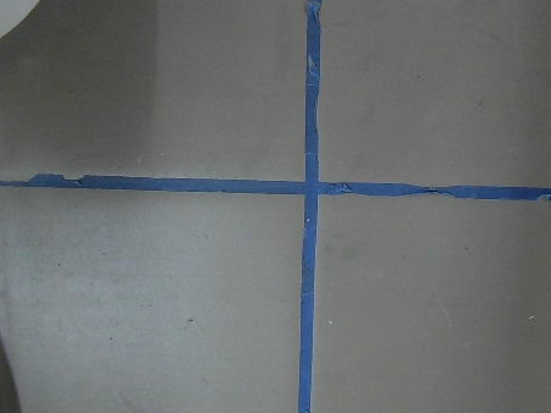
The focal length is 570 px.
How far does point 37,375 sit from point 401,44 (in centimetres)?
39.2

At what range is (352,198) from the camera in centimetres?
43.4

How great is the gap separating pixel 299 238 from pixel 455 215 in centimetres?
12.1

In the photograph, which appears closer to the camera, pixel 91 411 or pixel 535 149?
pixel 535 149

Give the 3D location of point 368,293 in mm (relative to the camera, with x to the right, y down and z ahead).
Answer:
(74, 69, 445)

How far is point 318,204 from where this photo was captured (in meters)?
0.437

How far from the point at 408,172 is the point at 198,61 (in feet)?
0.581

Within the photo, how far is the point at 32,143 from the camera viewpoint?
44.8 cm

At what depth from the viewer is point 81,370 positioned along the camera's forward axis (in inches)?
18.66

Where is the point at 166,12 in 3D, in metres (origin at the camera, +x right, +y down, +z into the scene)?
(-0.078, -0.140, 0.425)

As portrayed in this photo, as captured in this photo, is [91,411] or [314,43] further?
[91,411]

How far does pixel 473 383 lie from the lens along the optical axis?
449mm

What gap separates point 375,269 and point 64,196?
0.249 meters

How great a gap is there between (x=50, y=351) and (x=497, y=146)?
391 millimetres

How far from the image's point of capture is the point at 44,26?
1.423 ft

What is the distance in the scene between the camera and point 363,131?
0.426m

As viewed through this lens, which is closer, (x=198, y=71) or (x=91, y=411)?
(x=198, y=71)

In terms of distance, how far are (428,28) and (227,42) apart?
0.146 metres

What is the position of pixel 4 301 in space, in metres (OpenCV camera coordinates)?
(-0.218, 0.077, 0.470)

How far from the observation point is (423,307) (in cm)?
44.3

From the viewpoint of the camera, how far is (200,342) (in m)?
0.462
